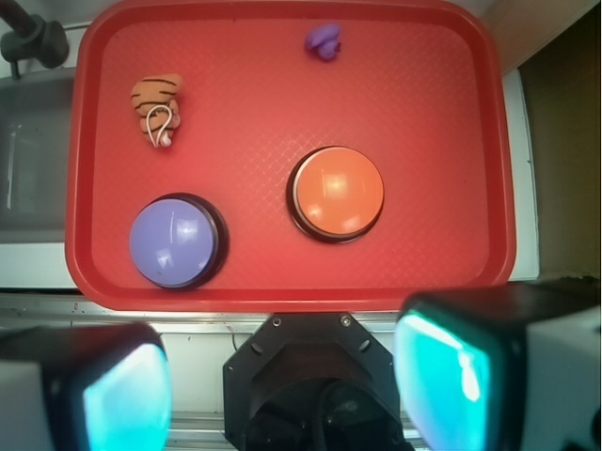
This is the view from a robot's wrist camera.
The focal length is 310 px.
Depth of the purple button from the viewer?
10 inches.

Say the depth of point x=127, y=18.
11 inches.

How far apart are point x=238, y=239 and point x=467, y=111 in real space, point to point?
10 inches.

